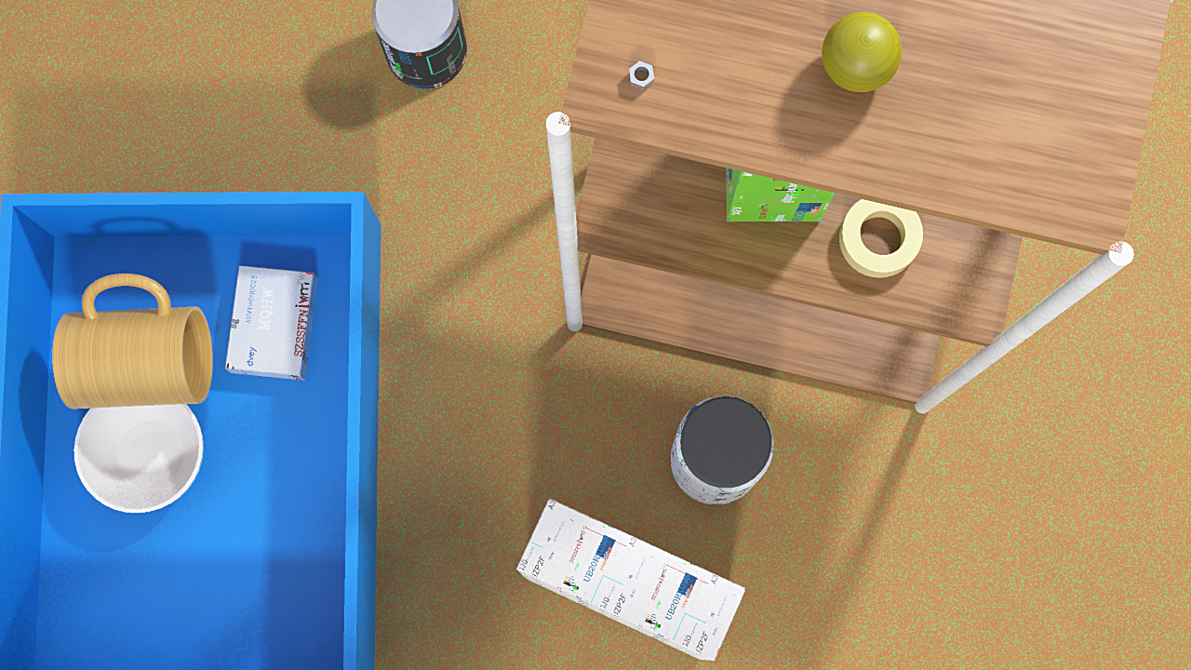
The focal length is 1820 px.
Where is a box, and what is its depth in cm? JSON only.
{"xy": [630, 581], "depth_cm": 136.5}
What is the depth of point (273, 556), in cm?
157.1
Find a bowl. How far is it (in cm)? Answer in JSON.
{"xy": [139, 455], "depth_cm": 158.2}
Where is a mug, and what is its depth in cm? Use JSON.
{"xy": [132, 352], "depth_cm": 147.5}
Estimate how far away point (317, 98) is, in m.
1.644
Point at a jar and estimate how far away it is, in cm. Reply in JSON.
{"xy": [721, 449], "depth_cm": 144.2}
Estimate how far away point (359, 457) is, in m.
1.470
